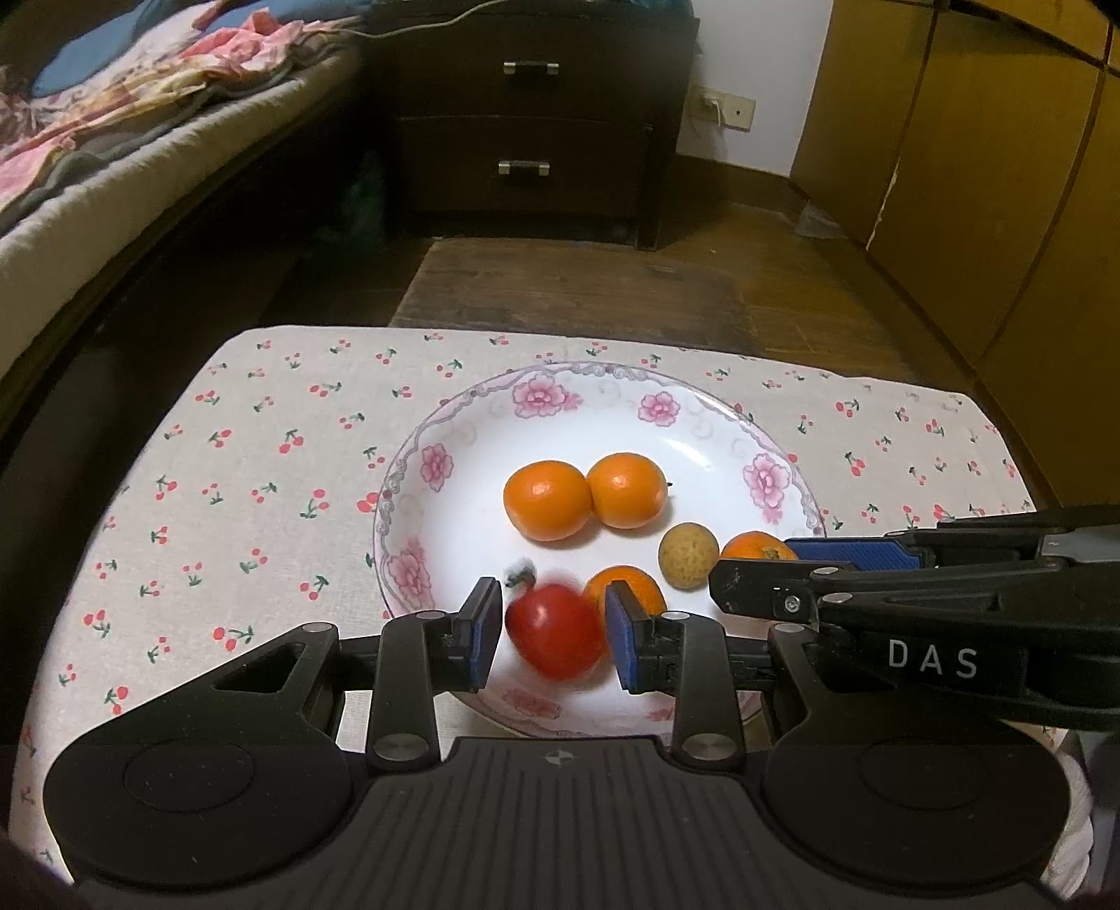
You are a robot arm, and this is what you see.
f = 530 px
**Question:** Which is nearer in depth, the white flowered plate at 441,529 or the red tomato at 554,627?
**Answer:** The red tomato.

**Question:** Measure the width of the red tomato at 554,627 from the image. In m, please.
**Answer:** Roughly 0.026 meters.

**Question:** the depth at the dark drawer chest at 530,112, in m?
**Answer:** Roughly 0.758 meters.

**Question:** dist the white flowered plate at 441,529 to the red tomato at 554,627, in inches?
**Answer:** Roughly 3.4 inches.

